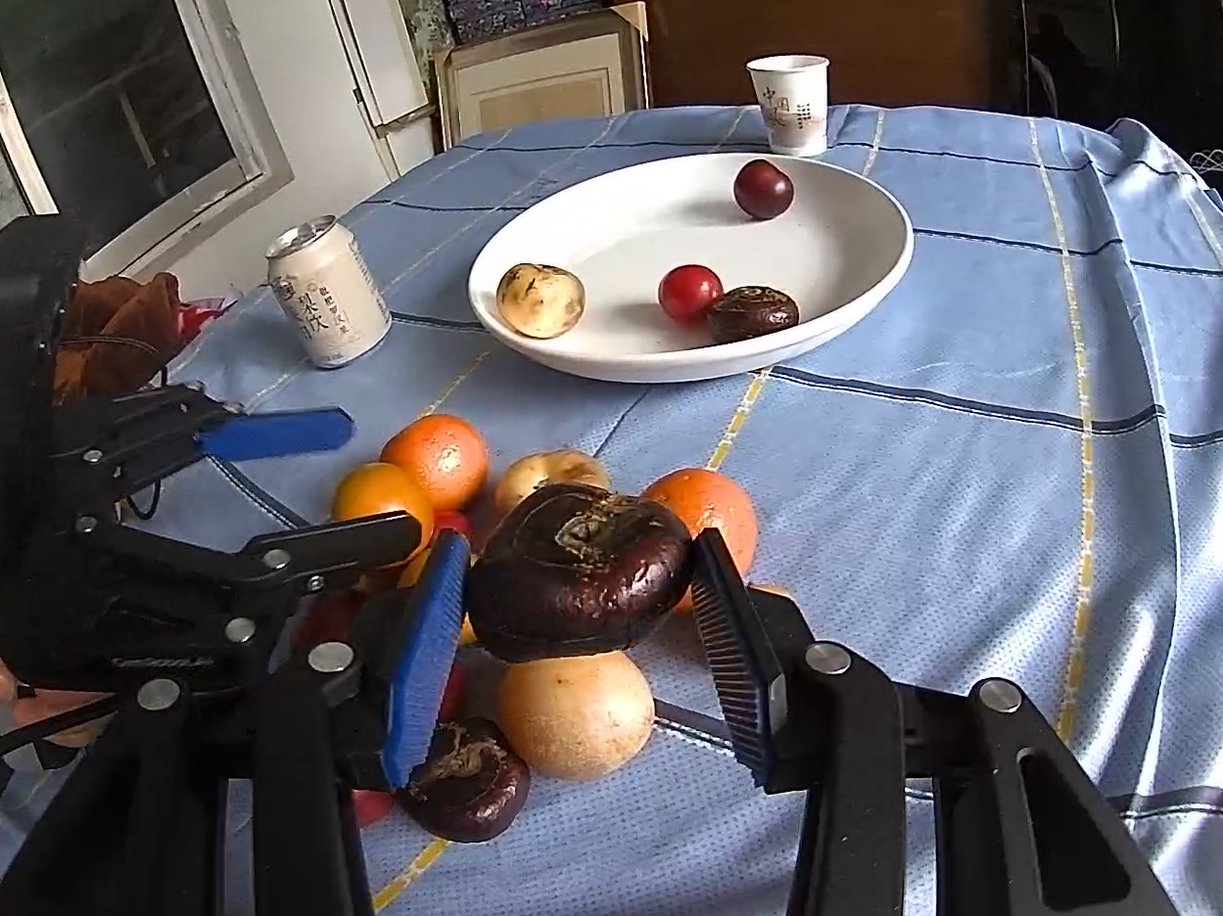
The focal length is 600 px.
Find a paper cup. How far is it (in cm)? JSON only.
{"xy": [787, 83], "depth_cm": 43.7}
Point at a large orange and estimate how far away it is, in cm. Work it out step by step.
Pixel: (440, 450)
Edges: (407, 425), (479, 490)
Apparent span = √((479 − 407)² + (490 − 425)²) = 97 px
Physical span ≈ 3.9 cm
Distance from the camera = focal length × physical span ÷ apparent span = 600 × 3.9 ÷ 97 = 24.1 cm
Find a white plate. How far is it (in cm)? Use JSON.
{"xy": [836, 251], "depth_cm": 33.2}
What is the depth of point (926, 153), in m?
0.44
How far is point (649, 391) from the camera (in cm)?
28.3
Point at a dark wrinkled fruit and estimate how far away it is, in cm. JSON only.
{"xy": [581, 570], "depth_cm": 11.0}
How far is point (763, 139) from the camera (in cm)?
53.2
